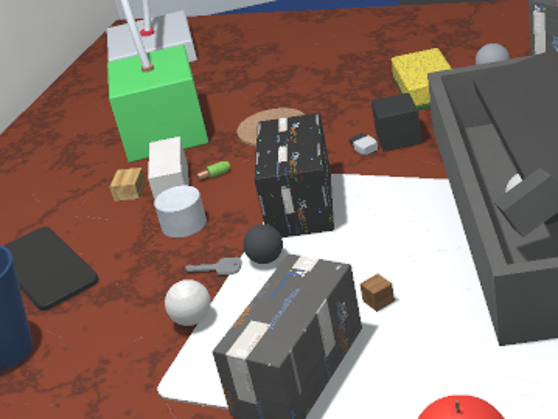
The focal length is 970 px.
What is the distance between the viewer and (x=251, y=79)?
1345mm

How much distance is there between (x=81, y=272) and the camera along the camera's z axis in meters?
1.01

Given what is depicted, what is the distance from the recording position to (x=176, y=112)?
3.877 feet

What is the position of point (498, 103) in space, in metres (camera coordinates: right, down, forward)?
(0.222, -0.108, 0.983)

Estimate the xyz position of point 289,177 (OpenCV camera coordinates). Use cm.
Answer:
(1.1, -3.2, 96.6)

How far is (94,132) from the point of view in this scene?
1.29 meters

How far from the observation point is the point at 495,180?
102.0 centimetres

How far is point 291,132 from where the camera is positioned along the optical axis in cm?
103.3

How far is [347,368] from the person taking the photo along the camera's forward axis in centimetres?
82.9

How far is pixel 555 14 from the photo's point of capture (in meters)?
1.17

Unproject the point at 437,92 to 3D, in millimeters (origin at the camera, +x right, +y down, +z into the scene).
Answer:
(172, -128, 1052)

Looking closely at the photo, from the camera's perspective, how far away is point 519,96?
97.8 cm
